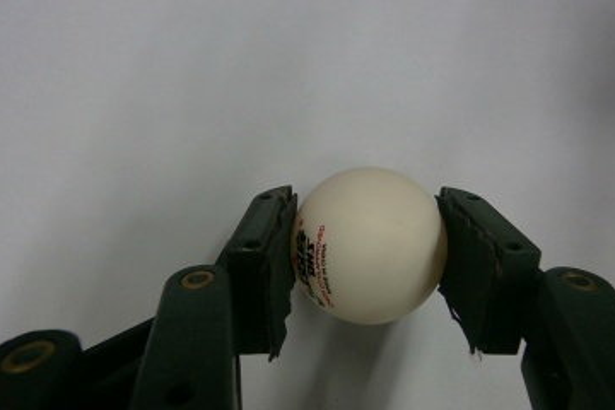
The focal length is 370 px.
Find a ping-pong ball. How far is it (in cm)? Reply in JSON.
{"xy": [368, 233], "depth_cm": 7.0}
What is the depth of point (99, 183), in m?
0.12
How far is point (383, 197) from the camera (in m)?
0.07
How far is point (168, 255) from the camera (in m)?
0.12
